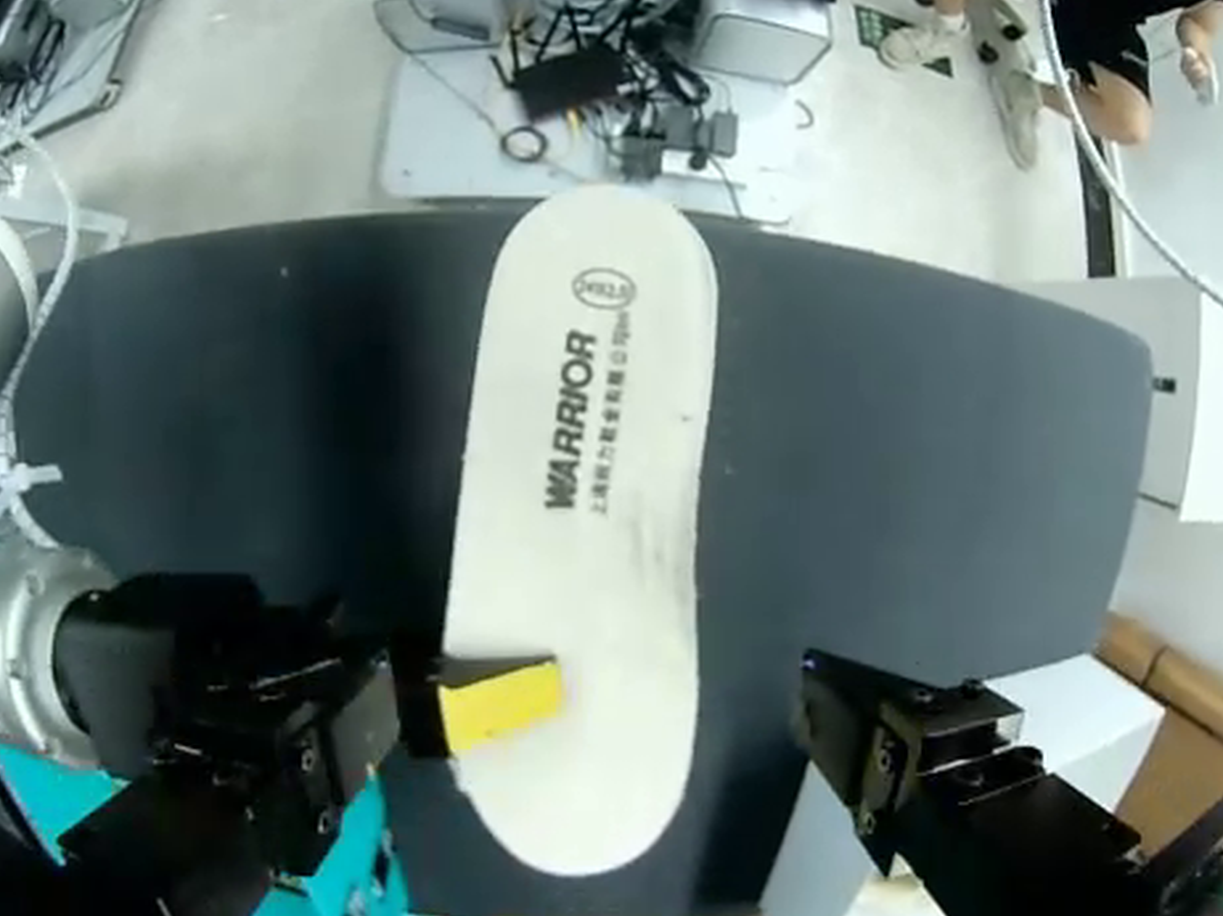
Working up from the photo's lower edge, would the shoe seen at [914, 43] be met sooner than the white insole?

no

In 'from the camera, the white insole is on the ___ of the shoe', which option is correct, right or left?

left

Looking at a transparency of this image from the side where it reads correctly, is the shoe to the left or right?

right

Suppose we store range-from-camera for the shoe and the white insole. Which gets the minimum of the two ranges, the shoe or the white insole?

the white insole

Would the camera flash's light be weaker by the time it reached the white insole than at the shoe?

no

